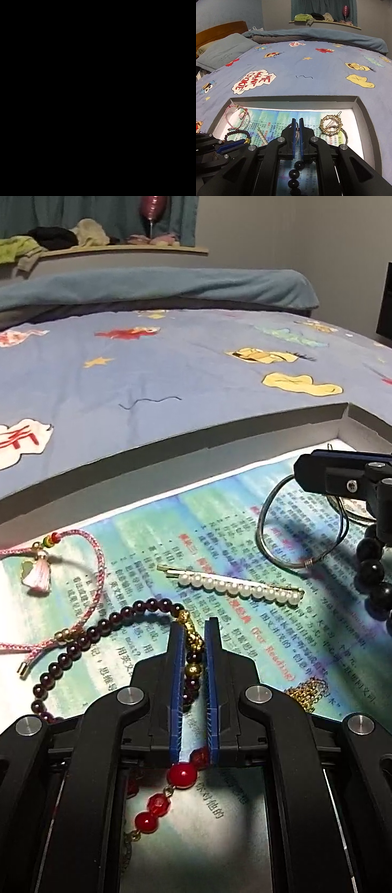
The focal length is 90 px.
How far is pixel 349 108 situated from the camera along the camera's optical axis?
15.8 centimetres

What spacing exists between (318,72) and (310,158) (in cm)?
27.5

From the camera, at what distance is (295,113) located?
0.176 meters

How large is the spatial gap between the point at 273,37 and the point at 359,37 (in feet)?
3.086

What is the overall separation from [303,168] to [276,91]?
191mm

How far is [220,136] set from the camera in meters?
0.147

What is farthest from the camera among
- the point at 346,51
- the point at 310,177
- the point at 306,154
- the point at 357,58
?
the point at 346,51

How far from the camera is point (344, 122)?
0.143 m

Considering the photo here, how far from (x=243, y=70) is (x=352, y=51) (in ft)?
2.395

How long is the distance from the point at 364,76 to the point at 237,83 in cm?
47.7

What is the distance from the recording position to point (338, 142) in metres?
0.119

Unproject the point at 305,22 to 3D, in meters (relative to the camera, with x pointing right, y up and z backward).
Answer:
(0.237, 1.646, -1.515)

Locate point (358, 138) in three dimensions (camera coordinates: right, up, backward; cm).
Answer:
(10.4, -6.7, -11.4)

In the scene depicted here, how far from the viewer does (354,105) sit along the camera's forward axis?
0.500 ft

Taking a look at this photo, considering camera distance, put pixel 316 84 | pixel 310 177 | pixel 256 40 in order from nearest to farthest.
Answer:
pixel 310 177
pixel 316 84
pixel 256 40

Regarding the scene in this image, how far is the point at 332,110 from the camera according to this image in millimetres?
167

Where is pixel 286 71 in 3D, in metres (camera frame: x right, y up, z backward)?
(-0.026, 0.095, -0.326)

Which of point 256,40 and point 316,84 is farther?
point 256,40

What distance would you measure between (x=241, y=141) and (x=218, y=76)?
47.5 centimetres

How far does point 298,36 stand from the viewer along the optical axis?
0.828 meters

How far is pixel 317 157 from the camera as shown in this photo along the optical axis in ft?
0.209
